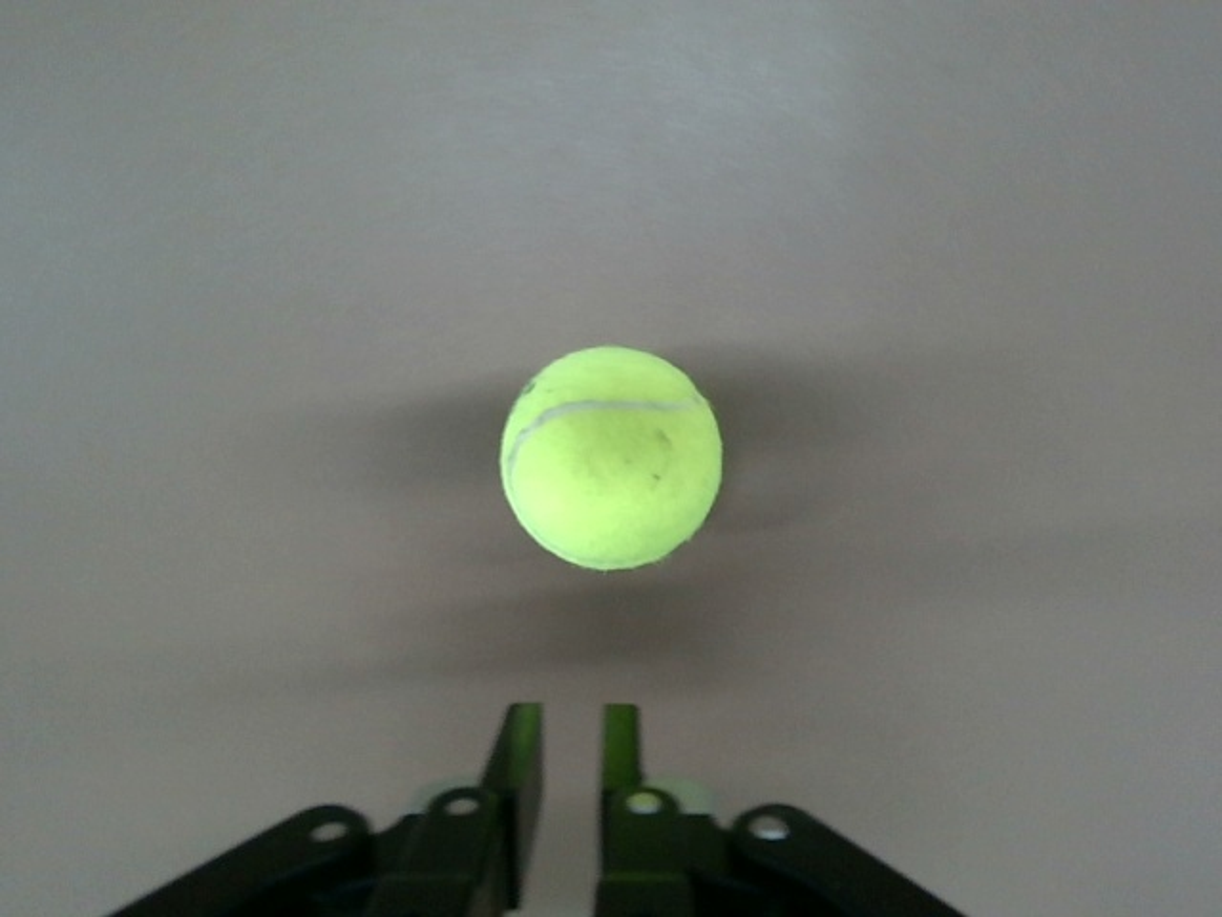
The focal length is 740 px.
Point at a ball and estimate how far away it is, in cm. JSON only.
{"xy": [613, 438], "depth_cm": 18.8}
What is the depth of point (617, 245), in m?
0.220
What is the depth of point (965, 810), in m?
0.273
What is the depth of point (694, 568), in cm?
24.9
